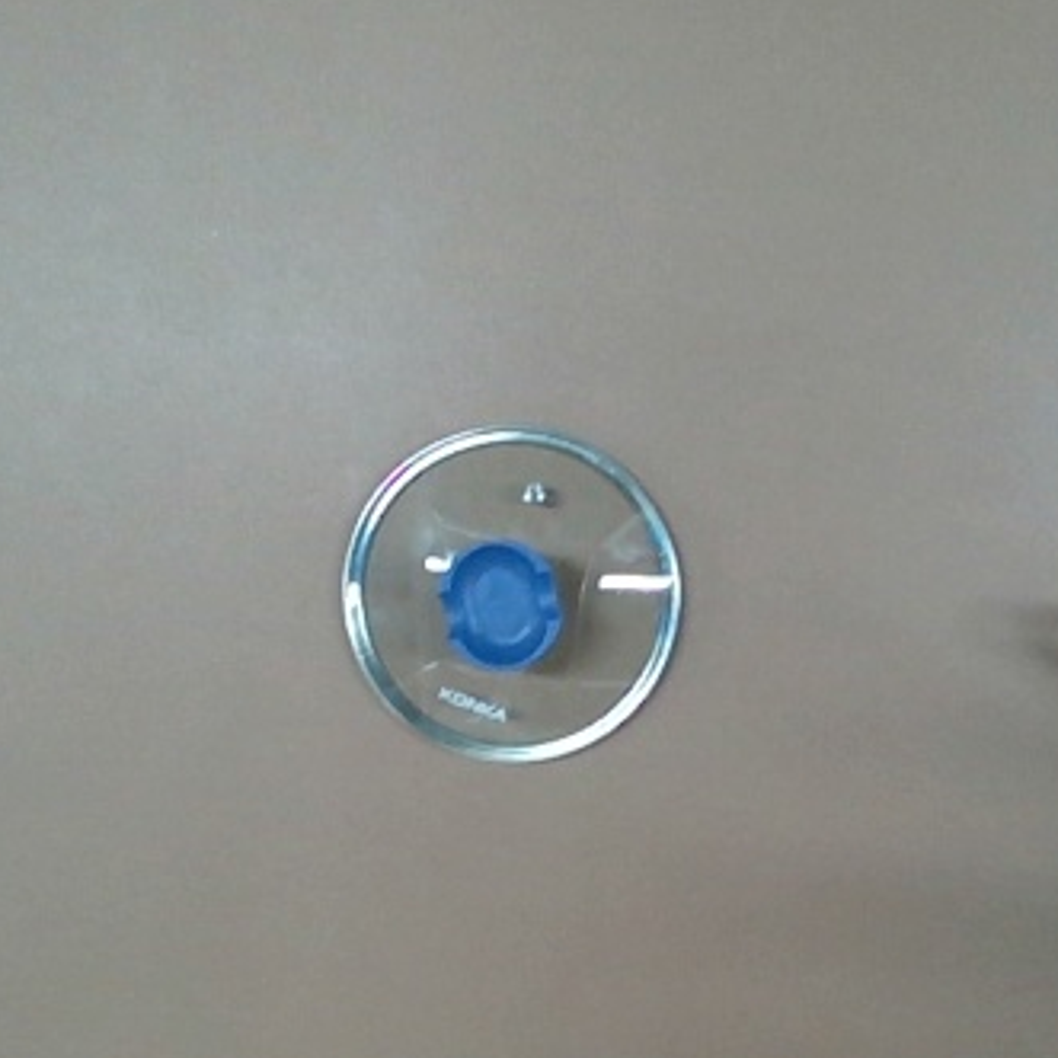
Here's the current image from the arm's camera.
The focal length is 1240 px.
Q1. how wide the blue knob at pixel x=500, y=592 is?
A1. That'd be about 2.1 inches.

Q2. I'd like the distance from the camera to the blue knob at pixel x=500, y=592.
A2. Estimated at 23.1 inches.

